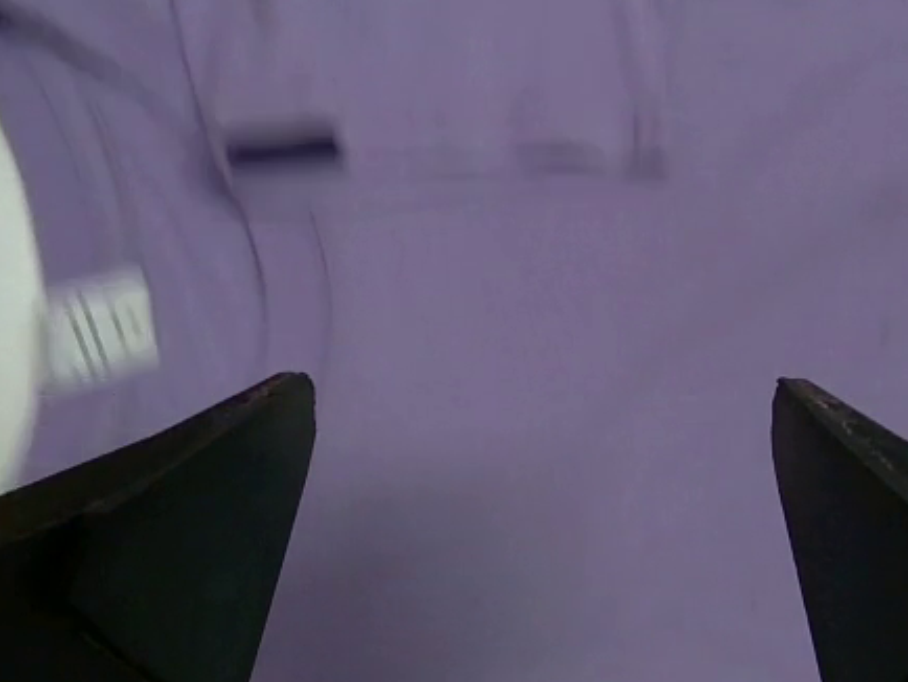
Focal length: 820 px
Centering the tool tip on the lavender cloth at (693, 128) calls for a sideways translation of 2 inches right.
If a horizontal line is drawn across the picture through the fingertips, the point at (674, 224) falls above it.
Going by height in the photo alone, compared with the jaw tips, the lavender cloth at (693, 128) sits higher.
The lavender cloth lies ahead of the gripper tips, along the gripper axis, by 7 inches.
